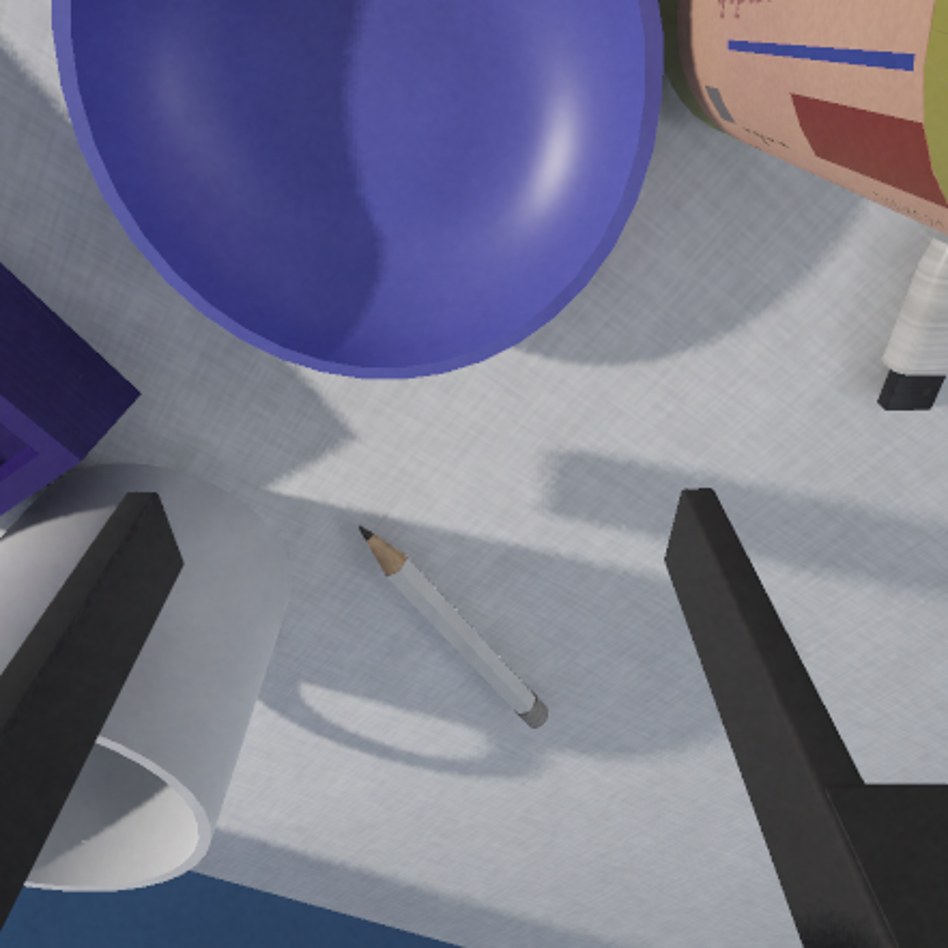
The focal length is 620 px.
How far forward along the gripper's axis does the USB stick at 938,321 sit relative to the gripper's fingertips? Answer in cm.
In the pointing direction, the distance still to close between the jaws and the USB stick at 938,321 is 3.4 centimetres.
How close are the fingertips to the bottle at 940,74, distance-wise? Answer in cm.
The distance from the fingertips to the bottle at 940,74 is 11.2 centimetres.
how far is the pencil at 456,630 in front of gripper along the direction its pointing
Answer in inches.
The forward distance from the fingertips along the approach axis to the pencil at 456,630 is 1.3 inches.
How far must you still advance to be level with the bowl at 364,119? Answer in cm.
The forward distance from the fingertips along the approach axis to the bowl at 364,119 is 4.3 centimetres.
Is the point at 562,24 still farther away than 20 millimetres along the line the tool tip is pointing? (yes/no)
Yes.
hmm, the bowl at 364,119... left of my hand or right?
With respect to the fingers, the bowl at 364,119 is located on the left.
